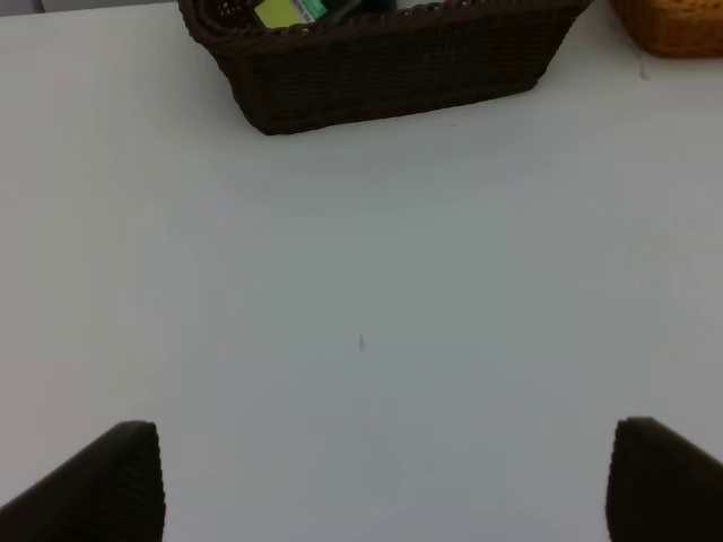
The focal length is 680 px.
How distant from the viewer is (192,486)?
1.209 feet

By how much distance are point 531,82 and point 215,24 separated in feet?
0.822

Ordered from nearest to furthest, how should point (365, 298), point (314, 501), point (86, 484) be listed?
point (86, 484)
point (314, 501)
point (365, 298)

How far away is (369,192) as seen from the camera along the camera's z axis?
0.498m

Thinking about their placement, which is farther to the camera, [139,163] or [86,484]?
[139,163]

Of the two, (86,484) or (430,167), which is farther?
(430,167)

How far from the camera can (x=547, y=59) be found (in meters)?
0.527

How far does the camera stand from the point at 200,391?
1.319 feet

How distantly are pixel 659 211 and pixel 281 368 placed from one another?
0.940 ft

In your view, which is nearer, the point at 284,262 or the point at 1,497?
the point at 1,497

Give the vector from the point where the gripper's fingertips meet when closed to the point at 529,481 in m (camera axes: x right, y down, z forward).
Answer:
(0.083, 0.080, 0.246)

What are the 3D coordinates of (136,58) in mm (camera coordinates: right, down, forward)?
(-196, -184, 585)

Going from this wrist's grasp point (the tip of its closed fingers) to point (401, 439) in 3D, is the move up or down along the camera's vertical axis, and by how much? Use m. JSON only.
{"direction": "down", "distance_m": 0.062}

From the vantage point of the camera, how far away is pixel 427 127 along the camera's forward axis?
1.770ft

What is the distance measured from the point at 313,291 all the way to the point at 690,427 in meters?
0.236

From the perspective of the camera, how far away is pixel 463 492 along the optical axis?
36.6cm

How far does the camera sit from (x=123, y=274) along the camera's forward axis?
1.481 ft

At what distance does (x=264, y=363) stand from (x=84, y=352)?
109 mm

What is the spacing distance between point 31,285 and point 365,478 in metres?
0.251

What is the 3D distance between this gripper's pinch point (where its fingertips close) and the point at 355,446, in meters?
0.266

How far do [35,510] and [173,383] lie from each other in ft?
1.068

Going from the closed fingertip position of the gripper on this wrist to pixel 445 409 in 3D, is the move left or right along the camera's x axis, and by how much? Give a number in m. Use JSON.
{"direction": "right", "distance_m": 0.041}

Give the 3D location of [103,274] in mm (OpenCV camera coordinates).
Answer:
(-173, 0, 451)

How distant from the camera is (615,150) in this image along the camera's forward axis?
1.721ft

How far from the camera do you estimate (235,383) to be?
0.405 metres

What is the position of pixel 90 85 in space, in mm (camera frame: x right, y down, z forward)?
(-225, -155, 563)

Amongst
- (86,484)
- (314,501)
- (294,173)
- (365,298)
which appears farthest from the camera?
(294,173)
